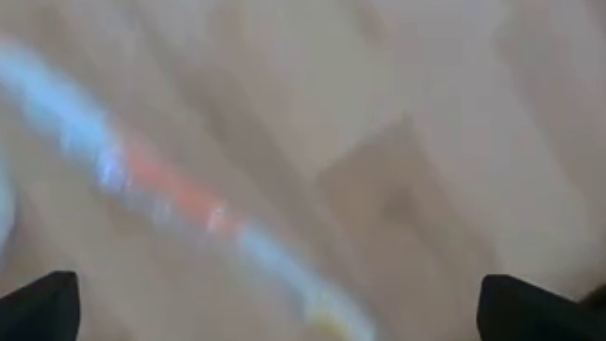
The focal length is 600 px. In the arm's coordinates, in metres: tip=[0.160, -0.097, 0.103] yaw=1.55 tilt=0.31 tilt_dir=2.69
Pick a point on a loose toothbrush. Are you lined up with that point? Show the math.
Loose toothbrush: at (169, 201)
Spot straight below the gripper: (211, 220)
Offset right in the image ≈ -0.016 m
Offset up in the image ≈ 0.007 m
Image right, in the arm's axes = (cos(yaw), sin(yaw)) = (cos(1.55), sin(1.55)) = (0.021, 1.000)
Image up, in the arm's axes = (-sin(yaw), cos(yaw)) = (-1.000, 0.021)
Move = offset right × image right + offset up × image up = -0.016 × (0.021, 1.000) + 0.007 × (-1.000, 0.021) = (-0.007, -0.016) m
New position = tip + move = (0.160, -0.097) + (-0.007, -0.016) = (0.153, -0.113) m
Length of the move = √((-0.007)² + (-0.016)²) = 0.017 m
Lined up (within 0.02 m)? 0.017 < 0.02, so yes
